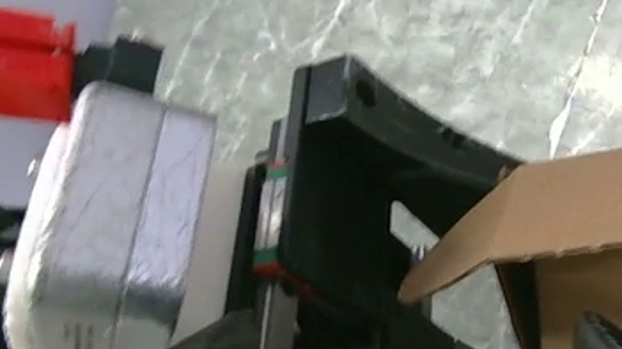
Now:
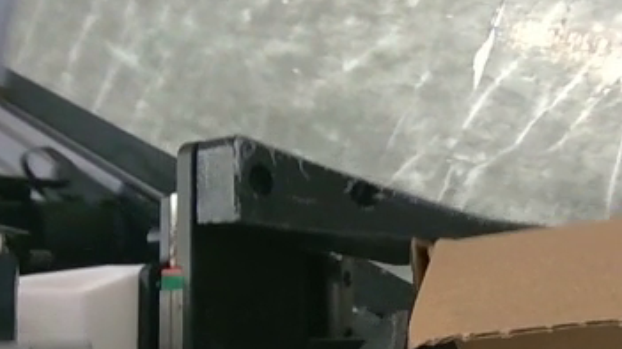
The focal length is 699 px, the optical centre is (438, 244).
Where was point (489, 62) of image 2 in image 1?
[566, 132]
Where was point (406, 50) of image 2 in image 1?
[480, 118]
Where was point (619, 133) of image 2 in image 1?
out of view
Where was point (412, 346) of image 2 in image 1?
on the gripper
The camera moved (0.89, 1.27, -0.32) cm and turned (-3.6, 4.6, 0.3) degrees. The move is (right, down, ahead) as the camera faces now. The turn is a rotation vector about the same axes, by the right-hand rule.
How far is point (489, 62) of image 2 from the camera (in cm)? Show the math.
In image 1: (566, 132)
Lens distortion: small
With the camera's turn undone = (566, 132) rotated by (3.6, -4.6, -0.3) degrees = (509, 87)
Disparity in y = 87 - 62 = 25 px
Pixels from centre = 87 - 244 = -157 px
Depth = (focal length * move down - pixels from centre * move ahead) / disparity = (699 * 1.27 - (-157) * (-0.32)) / 25 = (887.73 - 50.24) / 25 = 837.49 / 25 = 33.5 cm
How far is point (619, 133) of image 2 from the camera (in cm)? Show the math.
In image 1: out of view, so can't triangulate
Estimated depth ~ 29.2 cm
